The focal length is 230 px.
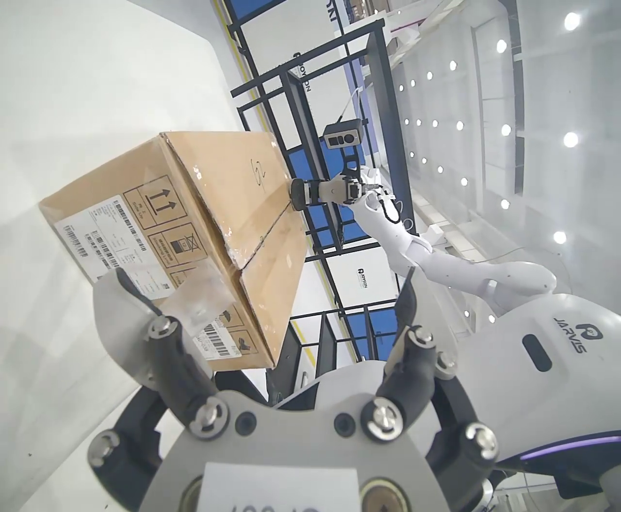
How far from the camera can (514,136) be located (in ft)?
12.72

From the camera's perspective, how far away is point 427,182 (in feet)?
18.32

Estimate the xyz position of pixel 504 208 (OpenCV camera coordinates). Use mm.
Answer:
(4201, -1045, 4480)

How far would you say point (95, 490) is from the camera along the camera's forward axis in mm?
184

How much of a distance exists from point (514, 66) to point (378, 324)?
15.330ft

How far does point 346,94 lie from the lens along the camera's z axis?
8.528 feet

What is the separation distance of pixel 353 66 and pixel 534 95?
10.624 ft

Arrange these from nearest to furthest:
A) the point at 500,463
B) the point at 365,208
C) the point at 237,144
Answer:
the point at 237,144
the point at 500,463
the point at 365,208

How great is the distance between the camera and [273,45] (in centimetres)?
244.6

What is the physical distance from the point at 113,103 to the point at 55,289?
0.871ft

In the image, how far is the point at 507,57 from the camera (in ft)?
11.02

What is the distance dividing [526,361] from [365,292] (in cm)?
368.2

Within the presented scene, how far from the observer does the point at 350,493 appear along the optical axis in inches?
1.72

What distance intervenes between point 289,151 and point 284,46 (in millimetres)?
1090

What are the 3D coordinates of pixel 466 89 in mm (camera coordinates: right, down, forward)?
(3227, -3241, 4125)

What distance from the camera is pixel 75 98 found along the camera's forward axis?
248mm

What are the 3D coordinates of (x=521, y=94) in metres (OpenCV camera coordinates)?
(3.713, -2.733, 3.453)

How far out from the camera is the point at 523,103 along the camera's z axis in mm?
3502

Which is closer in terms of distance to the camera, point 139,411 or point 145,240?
point 139,411

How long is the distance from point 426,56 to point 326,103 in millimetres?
3547

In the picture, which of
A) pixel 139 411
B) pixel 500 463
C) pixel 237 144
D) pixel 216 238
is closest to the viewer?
pixel 139 411

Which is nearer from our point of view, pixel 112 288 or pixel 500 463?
pixel 112 288

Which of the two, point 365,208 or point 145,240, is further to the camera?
point 365,208
